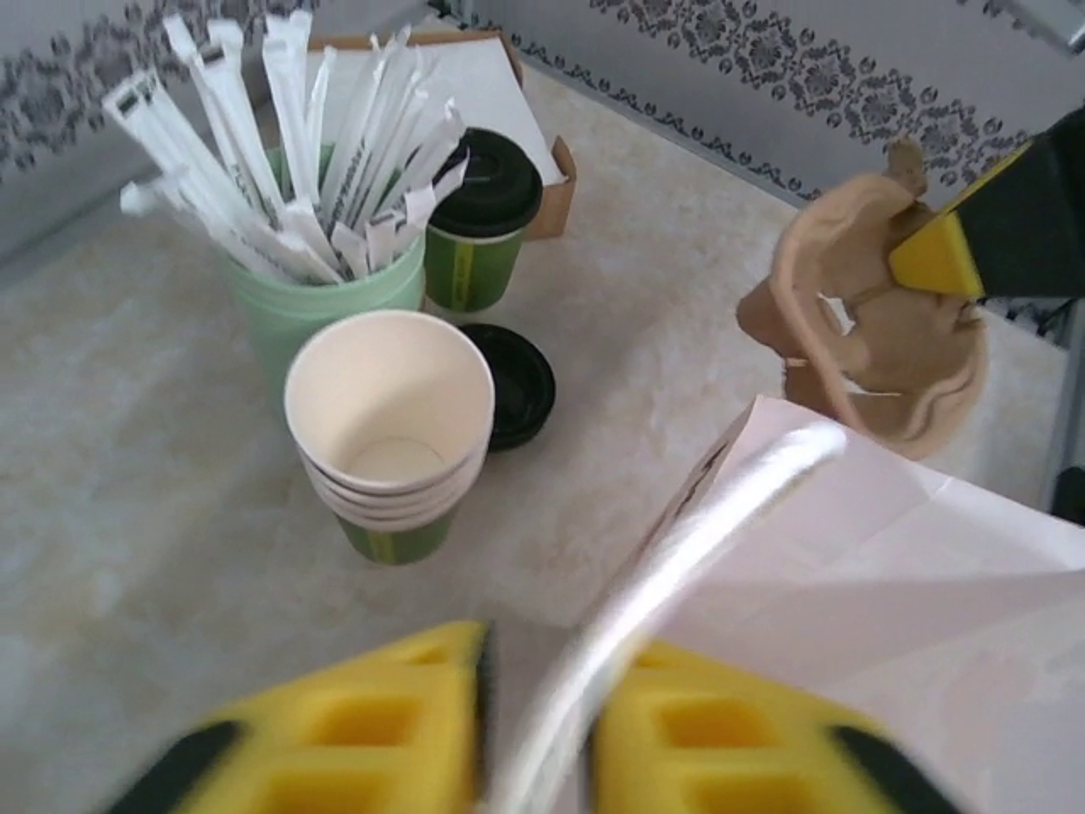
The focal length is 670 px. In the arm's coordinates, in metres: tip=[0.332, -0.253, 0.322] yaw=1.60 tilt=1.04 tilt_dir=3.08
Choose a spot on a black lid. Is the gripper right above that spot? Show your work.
Black lid: at (499, 199)
Spot straight below the gripper: (443, 796)
Offset right in the image: about 0.004 m
Offset up in the image: about 0.309 m
Image right, in the arm's axes = (cos(yaw), sin(yaw)) = (cos(1.60), sin(1.60)) = (-0.029, 1.000)
Image up, in the arm's axes = (-sin(yaw), cos(yaw)) = (-1.000, -0.029)
Move = offset right * image right + offset up * image up = 0.004 * (-0.029, 1.000) + 0.309 * (-1.000, -0.029) = (-0.309, -0.005) m
Goal = tip + move = (0.332, -0.253) + (-0.309, -0.005) = (0.023, -0.258) m
Length of the move = sqrt((-0.309)^2 + (-0.005)^2) = 0.309 m
Lined up (within 0.02 m)? 0.309 >= 0.02, so no
